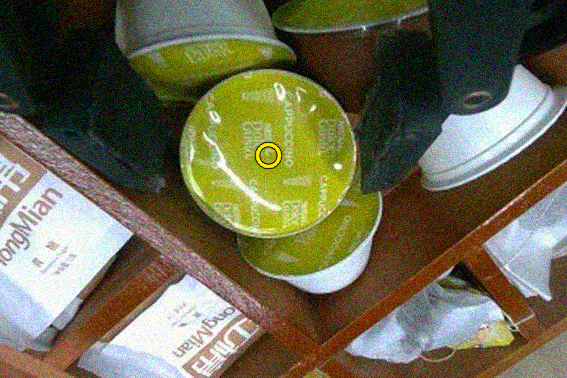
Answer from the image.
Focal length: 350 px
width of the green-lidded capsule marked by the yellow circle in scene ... 46mm
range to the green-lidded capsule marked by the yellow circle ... 102mm
